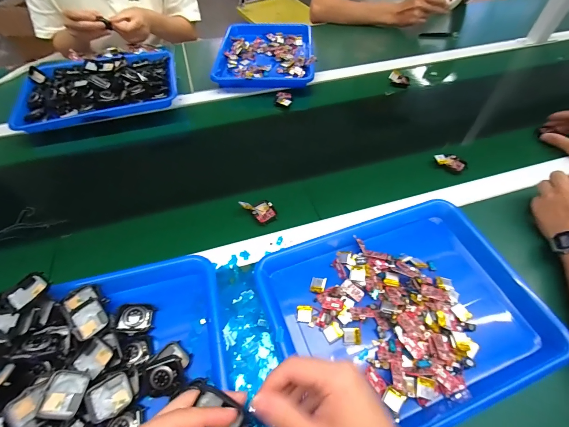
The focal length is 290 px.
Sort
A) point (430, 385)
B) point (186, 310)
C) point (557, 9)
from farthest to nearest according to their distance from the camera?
point (557, 9) → point (186, 310) → point (430, 385)

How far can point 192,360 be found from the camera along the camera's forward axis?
345mm

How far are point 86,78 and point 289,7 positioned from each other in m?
2.096

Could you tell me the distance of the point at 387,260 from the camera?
39.8cm

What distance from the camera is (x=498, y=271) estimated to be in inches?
15.77

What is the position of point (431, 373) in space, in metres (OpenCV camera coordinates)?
(0.168, 0.184, 0.327)

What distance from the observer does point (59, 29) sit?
2.640ft

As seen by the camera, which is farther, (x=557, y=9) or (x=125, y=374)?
(x=557, y=9)

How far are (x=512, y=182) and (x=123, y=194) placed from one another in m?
0.792

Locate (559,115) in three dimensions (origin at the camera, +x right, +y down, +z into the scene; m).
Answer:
(0.538, -0.192, 0.558)

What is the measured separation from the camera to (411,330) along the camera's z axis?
0.344 m

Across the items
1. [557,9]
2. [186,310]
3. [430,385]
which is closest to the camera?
[430,385]

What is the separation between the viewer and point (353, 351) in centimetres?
34.8

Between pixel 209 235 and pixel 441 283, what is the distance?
0.360 metres

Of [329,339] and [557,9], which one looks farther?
[557,9]

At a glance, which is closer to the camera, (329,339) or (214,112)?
(329,339)

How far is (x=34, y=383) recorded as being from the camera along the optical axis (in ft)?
0.981

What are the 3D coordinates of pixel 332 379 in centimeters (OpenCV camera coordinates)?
(3.7, 12.7, 21.9)

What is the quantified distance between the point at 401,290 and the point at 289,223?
0.190m

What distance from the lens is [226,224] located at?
0.478 m

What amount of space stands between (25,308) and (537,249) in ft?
2.299

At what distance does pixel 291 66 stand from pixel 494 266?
1.991 feet

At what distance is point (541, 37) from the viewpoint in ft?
2.614
